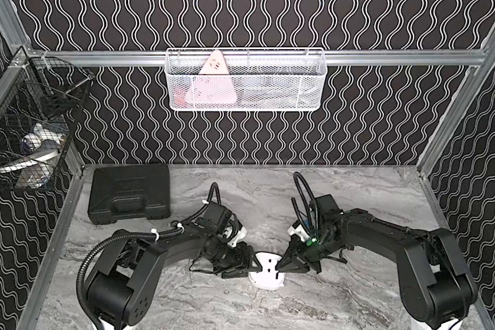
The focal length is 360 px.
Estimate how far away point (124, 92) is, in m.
1.068
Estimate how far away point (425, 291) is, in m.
0.536
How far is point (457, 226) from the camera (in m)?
1.092
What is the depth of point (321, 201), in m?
0.857
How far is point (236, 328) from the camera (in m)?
0.891
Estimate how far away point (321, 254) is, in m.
0.856
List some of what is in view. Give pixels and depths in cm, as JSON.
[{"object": "white square alarm clock", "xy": [269, 277], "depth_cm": 93.9}, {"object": "silver items in black basket", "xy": [39, 148], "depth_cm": 87.1}, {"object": "black plastic tool case", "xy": [127, 191], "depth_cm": 109.4}, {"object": "pink triangular card", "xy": [213, 84], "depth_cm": 88.1}]
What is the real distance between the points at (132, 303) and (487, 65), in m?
1.052
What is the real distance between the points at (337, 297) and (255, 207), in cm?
36.1
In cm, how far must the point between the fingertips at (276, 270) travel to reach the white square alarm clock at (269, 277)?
2.8
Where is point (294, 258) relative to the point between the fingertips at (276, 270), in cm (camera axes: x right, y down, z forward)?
3.1, -4.5, -8.7
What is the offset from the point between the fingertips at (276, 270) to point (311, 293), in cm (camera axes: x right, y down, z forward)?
9.1, 5.7, -0.5
